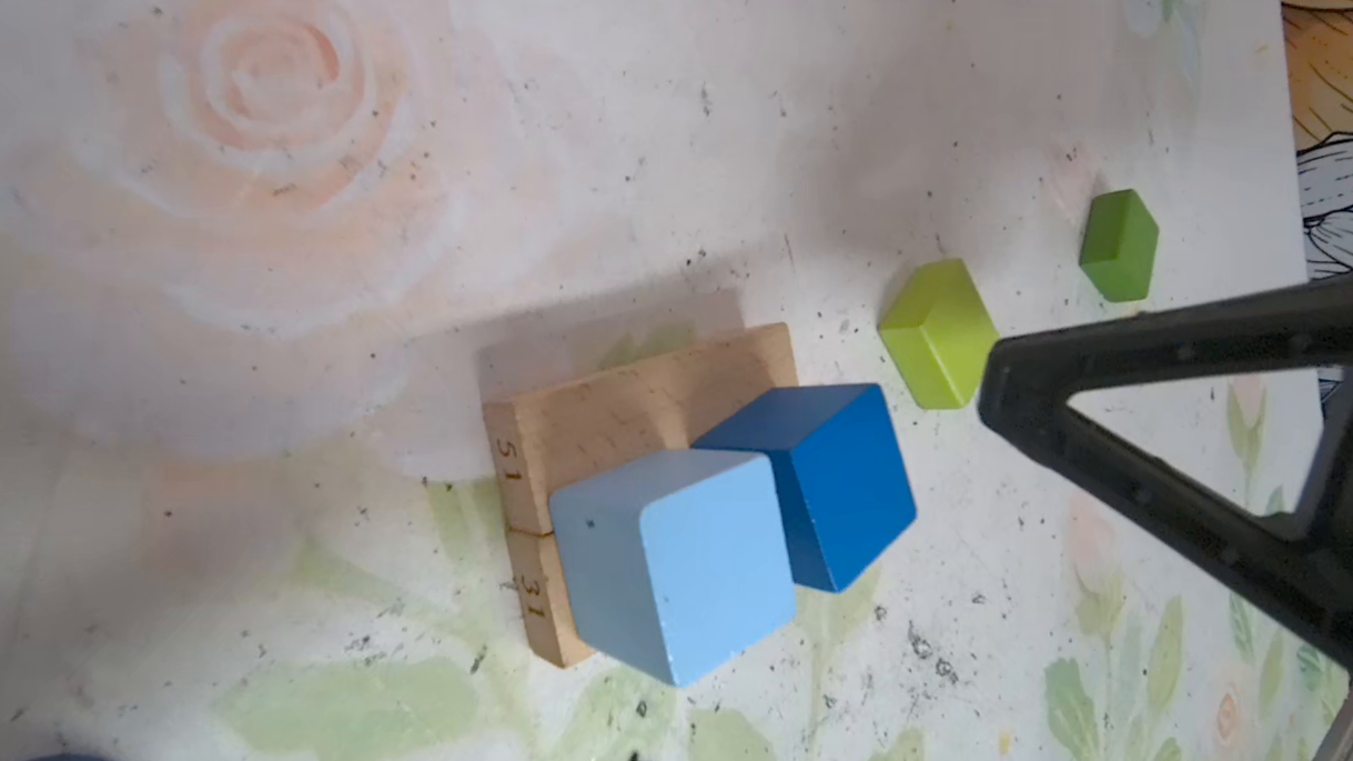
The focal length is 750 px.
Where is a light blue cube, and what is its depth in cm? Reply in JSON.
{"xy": [672, 529], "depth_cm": 12.1}
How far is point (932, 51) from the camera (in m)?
0.240
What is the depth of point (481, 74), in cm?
15.2
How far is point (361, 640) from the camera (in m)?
0.136
